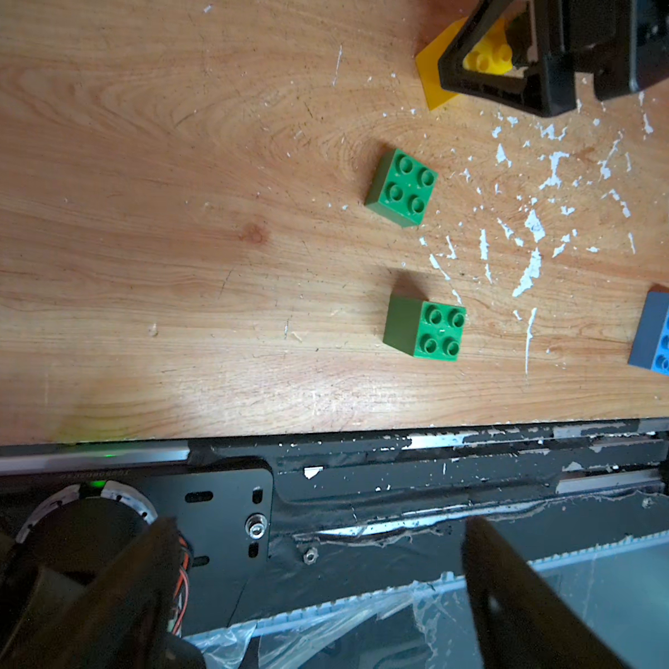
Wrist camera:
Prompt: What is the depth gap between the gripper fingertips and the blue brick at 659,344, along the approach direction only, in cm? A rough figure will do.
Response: 21 cm or so.

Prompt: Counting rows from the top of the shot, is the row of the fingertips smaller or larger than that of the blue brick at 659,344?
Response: The row number is larger for the fingertips.

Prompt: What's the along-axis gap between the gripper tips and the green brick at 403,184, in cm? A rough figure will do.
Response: 17 cm in the pointing direction.

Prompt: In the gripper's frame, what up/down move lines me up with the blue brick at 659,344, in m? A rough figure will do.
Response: Move the gripper 0.07 m down.

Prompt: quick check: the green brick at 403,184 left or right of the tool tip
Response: Confirmed: right.

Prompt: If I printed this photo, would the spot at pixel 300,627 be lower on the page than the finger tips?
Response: Yes.

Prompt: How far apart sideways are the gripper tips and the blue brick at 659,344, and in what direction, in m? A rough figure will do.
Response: Around 0.29 m right.

